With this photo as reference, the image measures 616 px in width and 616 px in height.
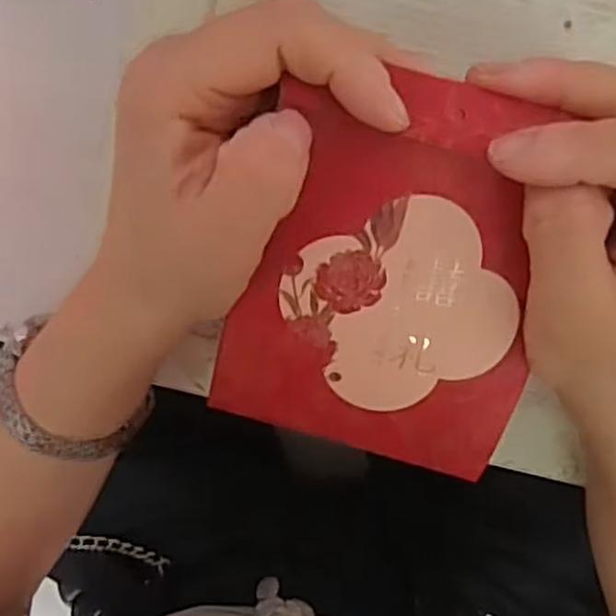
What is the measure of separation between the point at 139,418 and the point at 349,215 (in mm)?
135

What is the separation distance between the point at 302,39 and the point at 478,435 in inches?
5.61

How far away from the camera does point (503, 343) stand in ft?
0.763

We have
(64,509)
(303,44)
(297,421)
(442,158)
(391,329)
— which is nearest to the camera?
(303,44)

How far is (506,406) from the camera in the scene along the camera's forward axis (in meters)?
0.242

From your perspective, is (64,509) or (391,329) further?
(64,509)

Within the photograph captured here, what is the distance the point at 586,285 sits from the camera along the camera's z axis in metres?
0.197

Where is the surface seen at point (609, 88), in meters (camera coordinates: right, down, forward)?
(0.079, -0.058, 0.194)

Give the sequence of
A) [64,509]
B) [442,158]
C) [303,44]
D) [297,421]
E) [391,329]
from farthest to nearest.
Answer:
1. [64,509]
2. [297,421]
3. [391,329]
4. [442,158]
5. [303,44]

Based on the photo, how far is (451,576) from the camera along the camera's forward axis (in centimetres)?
45.7

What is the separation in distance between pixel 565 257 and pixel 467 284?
0.036 meters

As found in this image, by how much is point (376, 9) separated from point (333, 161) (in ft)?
0.389

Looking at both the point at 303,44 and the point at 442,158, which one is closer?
the point at 303,44

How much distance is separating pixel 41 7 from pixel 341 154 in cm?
17.0

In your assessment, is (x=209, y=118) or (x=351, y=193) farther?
(x=351, y=193)

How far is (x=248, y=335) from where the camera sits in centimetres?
23.5

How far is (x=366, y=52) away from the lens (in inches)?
7.42

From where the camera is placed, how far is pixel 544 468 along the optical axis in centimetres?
31.5

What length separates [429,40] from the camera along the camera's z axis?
0.975 ft

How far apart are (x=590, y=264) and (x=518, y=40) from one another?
0.463ft

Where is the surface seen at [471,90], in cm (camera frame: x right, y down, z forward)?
(4.5, -5.9, 20.1)

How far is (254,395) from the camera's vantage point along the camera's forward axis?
0.826 ft

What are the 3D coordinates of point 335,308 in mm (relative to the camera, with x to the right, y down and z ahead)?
(9, 0, 228)
